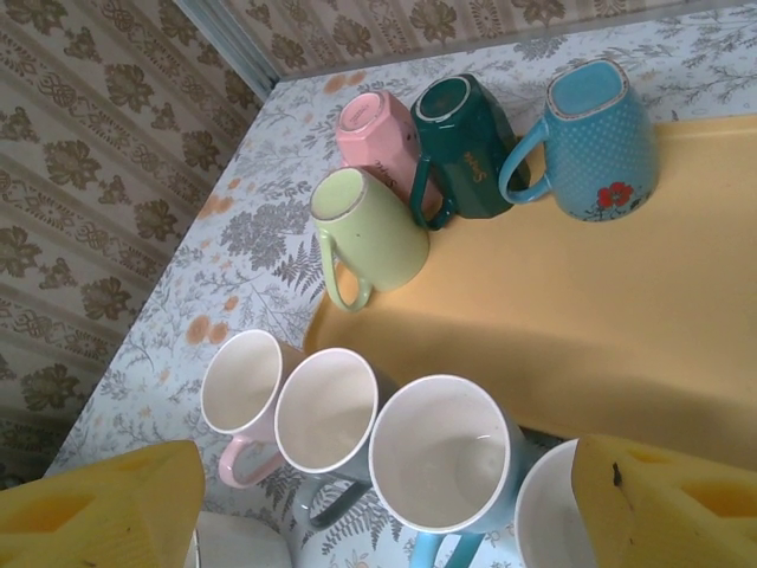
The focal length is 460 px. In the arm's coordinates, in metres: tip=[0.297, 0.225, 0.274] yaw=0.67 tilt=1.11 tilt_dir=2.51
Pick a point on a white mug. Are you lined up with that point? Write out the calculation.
White mug: pixel (550, 510)
Where the gripper would land if lowered straight down: (588, 547)
Error right in the image ~ -0.008 m
Error up in the image ~ 0.015 m
Image right, in the arm's axes = (cos(yaw), sin(yaw)) = (cos(0.67), sin(0.67)) = (0.784, 0.621)
Image up, in the arm's axes = (-sin(yaw), cos(yaw)) = (-0.621, 0.784)
Move = error right * image right + error up * image up = -0.008 * (0.784, 0.621) + 0.015 * (-0.621, 0.784) = (-0.016, 0.007) m
Target = tip + move = (0.297, 0.225) + (-0.016, 0.007) = (0.281, 0.232) m
Distance to move = sqrt((-0.016)**2 + 0.007**2) = 0.017 m
Lined up (within 0.02 m)? 0.017 < 0.02, so yes
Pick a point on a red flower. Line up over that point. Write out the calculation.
Red flower: pixel (615, 195)
Where the gripper would land if lowered straight down: (588, 547)
Error right in the image ~ 0.083 m
Error up in the image ~ 0.226 m
Image right, in the arm's axes = (cos(yaw), sin(yaw)) = (cos(0.67), sin(0.67)) = (0.784, 0.621)
Image up, in the arm's axes = (-sin(yaw), cos(yaw)) = (-0.621, 0.784)
Move = error right * image right + error up * image up = 0.083 * (0.784, 0.621) + 0.226 * (-0.621, 0.784) = (-0.075, 0.229) m
Target = tip + move = (0.297, 0.225) + (-0.075, 0.229) = (0.222, 0.454) m
Distance to move = sqrt((-0.075)**2 + 0.229**2) = 0.241 m
Lined up before moving (within 0.02 m)? 0.241 >= 0.02, so no
